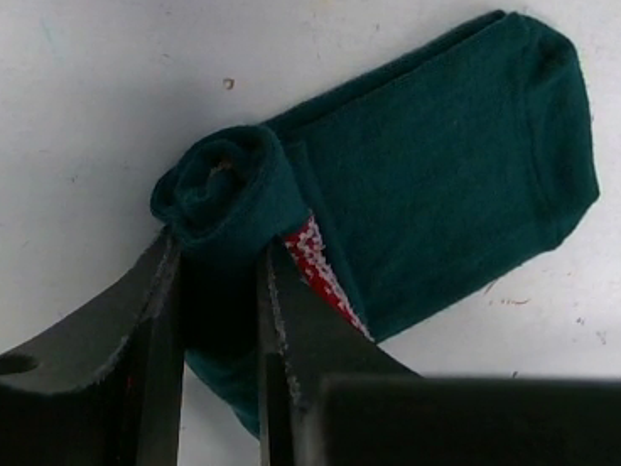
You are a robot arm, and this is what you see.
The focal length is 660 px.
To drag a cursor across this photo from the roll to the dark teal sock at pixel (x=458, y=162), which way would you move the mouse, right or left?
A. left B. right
B
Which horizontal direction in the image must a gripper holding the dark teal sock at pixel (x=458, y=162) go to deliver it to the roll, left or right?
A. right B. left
B
